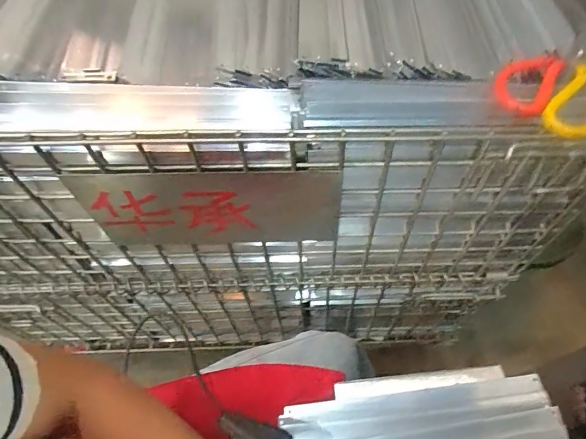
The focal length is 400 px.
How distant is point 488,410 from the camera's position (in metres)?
0.48

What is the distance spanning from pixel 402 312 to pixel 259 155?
0.53 m

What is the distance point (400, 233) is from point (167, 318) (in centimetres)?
52.9

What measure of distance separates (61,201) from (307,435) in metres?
0.41

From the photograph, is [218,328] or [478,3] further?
[218,328]

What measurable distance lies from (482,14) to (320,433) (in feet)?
2.23

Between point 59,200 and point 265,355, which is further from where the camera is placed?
point 265,355

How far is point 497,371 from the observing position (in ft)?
1.73

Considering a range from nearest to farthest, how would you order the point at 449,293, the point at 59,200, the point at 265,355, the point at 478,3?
the point at 59,200 < the point at 265,355 < the point at 478,3 < the point at 449,293

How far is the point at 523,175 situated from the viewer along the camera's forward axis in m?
0.43

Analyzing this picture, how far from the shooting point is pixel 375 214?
512 mm

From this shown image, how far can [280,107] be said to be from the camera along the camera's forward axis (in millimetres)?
427

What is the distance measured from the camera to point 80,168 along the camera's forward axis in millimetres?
446

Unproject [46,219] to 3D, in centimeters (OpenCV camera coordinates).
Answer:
(-31.0, 0.0, 52.9)

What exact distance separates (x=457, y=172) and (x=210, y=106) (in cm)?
27.3

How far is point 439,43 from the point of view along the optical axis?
680 mm

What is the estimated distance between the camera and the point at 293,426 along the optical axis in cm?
47.9

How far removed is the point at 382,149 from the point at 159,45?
1.468ft

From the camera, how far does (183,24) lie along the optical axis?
0.63 metres

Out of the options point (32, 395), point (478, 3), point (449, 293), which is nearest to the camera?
point (32, 395)

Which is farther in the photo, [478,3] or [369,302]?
[369,302]

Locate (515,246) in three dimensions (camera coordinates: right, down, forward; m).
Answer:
(0.325, 0.040, 0.570)

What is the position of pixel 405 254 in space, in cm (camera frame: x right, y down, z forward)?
(16.9, 5.3, 59.5)
